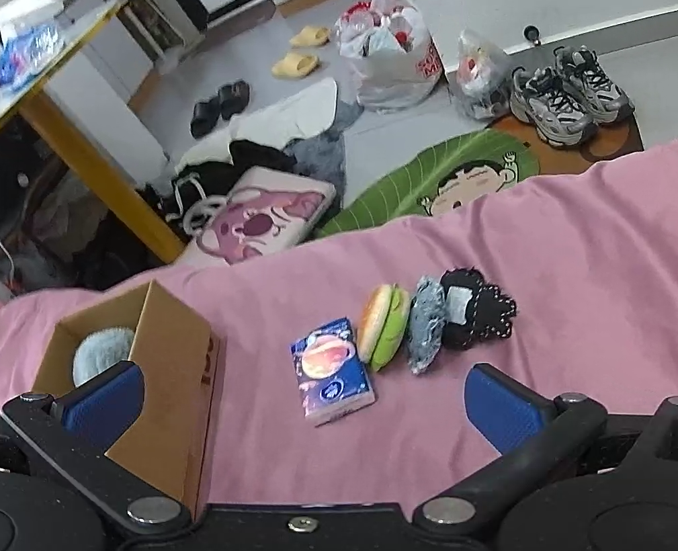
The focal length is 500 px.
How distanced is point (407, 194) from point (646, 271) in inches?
33.33

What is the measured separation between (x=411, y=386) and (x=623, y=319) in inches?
5.78

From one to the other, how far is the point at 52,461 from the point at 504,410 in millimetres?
94

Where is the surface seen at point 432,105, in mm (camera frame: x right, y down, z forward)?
(252, -446, 1261)

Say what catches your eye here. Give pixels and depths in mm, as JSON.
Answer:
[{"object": "blue tissue pack", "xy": [331, 370], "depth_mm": 350}, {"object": "burger plush", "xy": [382, 326], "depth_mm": 328}, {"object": "open cardboard box", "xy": [181, 379], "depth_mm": 373}]

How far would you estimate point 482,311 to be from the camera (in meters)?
0.32

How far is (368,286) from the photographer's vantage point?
400 mm

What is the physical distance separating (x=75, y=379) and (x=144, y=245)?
2.969 feet

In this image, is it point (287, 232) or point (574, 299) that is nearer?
point (574, 299)

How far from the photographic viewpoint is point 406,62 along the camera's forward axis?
1176mm

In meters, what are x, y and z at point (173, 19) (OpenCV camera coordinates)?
(-0.984, -1.543, 2.636)

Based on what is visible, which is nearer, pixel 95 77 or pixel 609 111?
pixel 609 111

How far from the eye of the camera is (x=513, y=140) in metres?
1.05

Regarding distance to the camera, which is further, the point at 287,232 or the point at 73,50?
the point at 287,232

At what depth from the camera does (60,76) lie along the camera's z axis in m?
1.34

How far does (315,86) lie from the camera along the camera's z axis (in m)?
1.58

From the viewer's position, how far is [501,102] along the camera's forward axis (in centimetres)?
108.0

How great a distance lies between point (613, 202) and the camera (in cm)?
32.4
